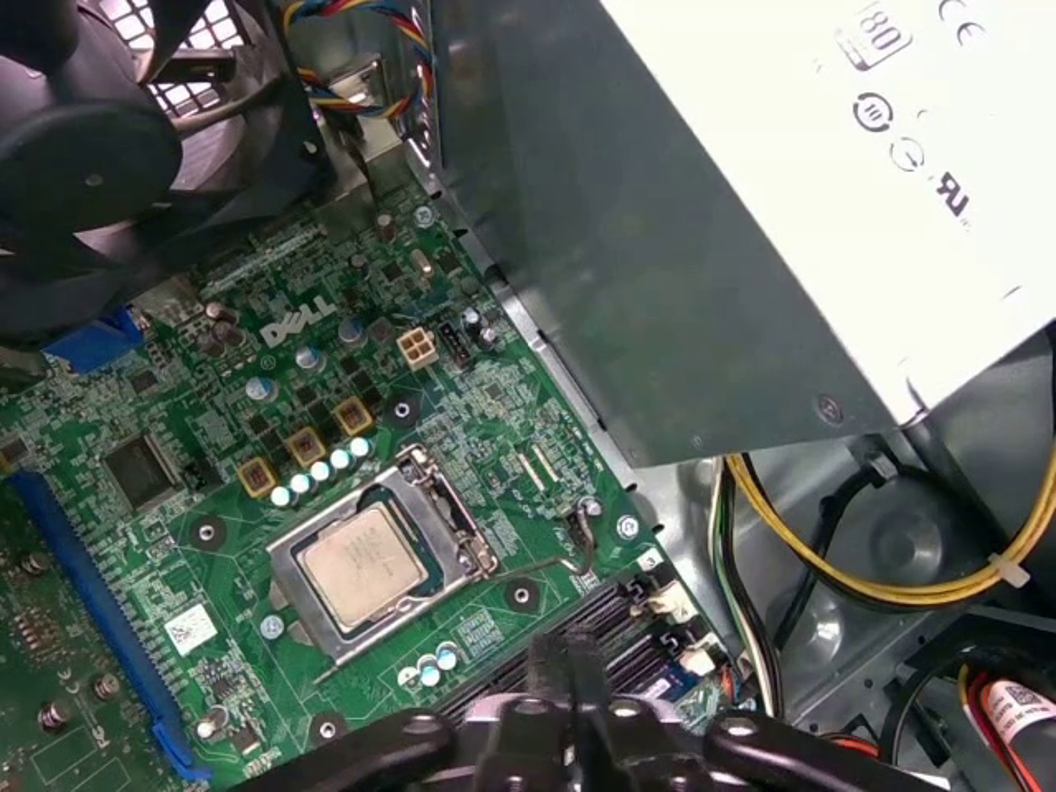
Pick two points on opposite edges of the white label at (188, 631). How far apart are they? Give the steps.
Real size ≈ 1.4 cm
Edges: (171, 641), (210, 619)
Apparent size = √((210 − 171)² + (641 − 619)²) = 45 px
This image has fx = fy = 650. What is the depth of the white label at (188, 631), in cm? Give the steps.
Depth = focal length × real size / apparent size = 650 × 1.4 / 45 = 20.2 cm
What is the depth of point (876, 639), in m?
0.239
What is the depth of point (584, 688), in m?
0.117
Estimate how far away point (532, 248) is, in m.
0.196
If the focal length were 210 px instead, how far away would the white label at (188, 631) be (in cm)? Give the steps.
Depth = focal length × real size / apparent size = 210 × 1.4 / 45 = 6.5 cm
